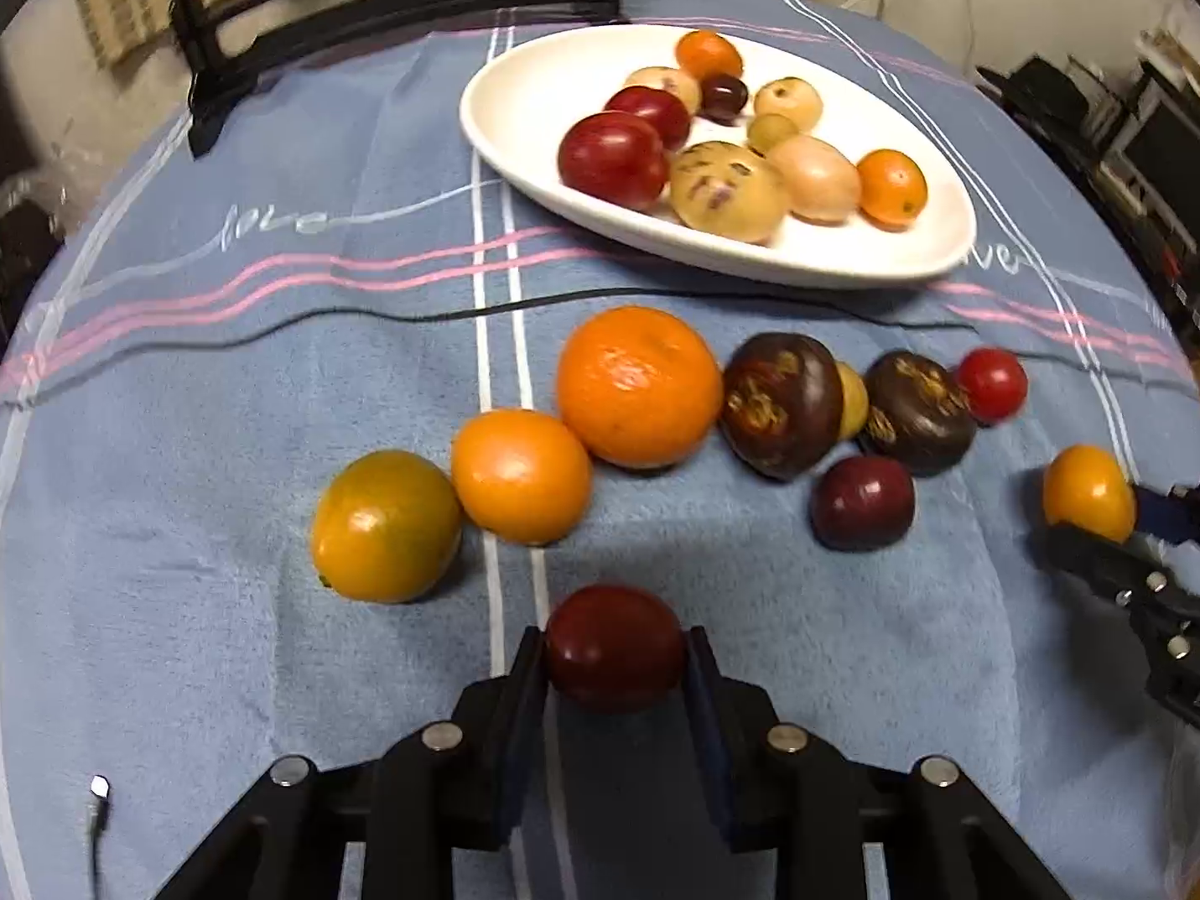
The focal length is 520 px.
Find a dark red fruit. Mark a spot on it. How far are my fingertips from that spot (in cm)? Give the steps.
Where the fingertips would meet: at (610, 642), depth ≈ 13.1 cm
Dark red fruit: at (614, 641), depth ≈ 10.5 cm
Ahead = object depth - fingertip depth = 10.5 - 13.1 = -2.6 cm
Right of the fingertips ≈ 0.1 cm
Down from the fingertips ≈ -0.7 cm
Straight-line distance = √(ahead² + right² + down²) = √((-2.6)² + 0.1² + (-0.7)²) = 2.7 cm
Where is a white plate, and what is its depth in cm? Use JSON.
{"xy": [516, 111], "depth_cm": 19.3}
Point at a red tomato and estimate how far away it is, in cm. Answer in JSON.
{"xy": [991, 376], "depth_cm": 14.9}
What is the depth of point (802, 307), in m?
0.176
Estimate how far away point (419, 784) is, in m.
0.064
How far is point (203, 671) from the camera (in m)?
0.116
